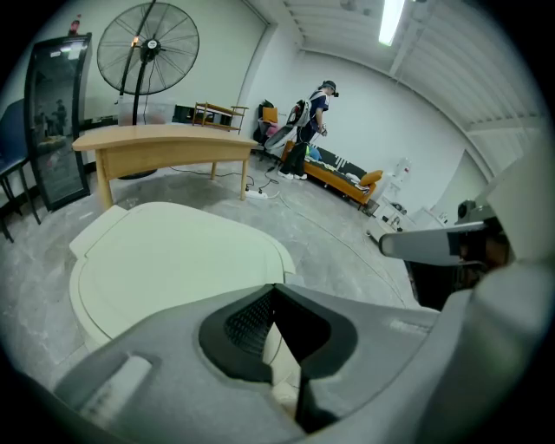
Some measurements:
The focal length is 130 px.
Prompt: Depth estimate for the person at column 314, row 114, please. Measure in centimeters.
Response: 133 cm.

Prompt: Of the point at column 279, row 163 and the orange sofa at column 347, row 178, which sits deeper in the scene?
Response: The point at column 279, row 163 sits farther back.

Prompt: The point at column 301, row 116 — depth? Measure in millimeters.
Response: Around 1330 mm.

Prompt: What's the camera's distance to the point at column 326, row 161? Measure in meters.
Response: Looks like 2.46 m.

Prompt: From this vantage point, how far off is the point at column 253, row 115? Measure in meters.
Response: 2.05 m from the camera.

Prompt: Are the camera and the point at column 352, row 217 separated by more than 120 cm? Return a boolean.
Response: true

